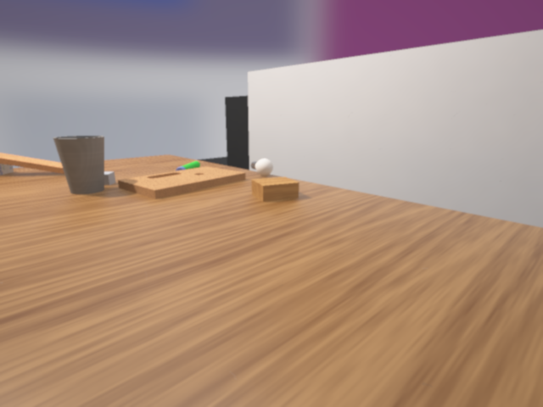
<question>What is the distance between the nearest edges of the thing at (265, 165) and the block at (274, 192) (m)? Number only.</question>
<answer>0.125</answer>
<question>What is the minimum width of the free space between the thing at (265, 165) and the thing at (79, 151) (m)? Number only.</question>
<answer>0.274</answer>
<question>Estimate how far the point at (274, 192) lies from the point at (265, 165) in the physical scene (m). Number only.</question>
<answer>0.182</answer>
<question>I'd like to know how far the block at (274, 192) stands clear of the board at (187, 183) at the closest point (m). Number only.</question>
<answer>0.090</answer>
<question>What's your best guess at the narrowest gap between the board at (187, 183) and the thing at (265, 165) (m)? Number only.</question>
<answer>0.038</answer>
